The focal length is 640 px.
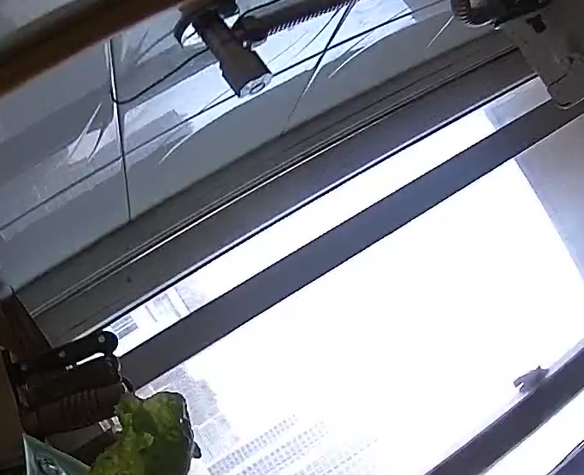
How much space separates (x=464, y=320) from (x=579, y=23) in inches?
23.11

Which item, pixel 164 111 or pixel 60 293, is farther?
pixel 60 293

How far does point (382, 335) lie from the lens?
37.22 inches

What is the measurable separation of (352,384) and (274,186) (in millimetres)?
308

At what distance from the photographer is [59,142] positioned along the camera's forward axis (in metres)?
0.51

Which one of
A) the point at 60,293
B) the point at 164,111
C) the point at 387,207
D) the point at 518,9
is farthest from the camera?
the point at 387,207

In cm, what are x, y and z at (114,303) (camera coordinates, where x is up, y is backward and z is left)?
(-9.2, -88.0, 25.1)

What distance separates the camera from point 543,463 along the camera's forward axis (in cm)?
98.0

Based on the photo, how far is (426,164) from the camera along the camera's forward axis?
39.85 inches

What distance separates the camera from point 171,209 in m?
0.89

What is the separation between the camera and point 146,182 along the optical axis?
762 millimetres

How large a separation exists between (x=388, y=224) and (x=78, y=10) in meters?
0.66

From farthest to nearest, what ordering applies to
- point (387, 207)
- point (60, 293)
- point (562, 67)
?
point (387, 207) > point (60, 293) > point (562, 67)

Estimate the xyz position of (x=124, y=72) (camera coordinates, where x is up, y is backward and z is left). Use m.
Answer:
(0.133, -0.482, 0.126)

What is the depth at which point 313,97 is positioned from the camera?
33.85 inches

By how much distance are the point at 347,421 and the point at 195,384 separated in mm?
232

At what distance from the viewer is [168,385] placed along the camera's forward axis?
85.1cm

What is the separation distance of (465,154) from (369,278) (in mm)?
259

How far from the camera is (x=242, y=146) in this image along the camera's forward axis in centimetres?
88.6

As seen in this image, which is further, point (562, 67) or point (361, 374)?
point (361, 374)

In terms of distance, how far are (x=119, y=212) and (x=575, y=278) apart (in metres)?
0.78

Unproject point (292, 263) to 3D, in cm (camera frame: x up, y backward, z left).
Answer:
(-3.6, -90.9, -0.1)

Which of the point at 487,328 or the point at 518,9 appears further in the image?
the point at 487,328
